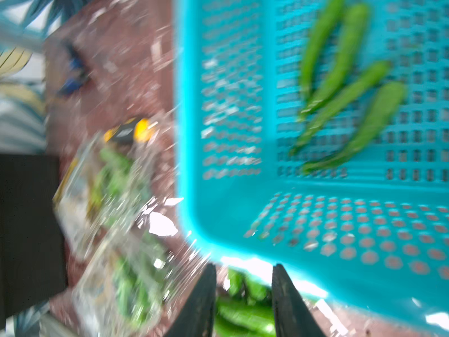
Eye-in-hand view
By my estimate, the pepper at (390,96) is 0.149 meters from the camera.
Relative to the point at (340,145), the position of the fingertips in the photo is lower.
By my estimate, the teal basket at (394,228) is 0.128 meters from the camera.
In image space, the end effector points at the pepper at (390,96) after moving up.
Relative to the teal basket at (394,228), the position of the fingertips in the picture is lower.
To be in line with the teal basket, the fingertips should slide 0.102 meters to the right.
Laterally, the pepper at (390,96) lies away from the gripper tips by 0.116 meters to the right.
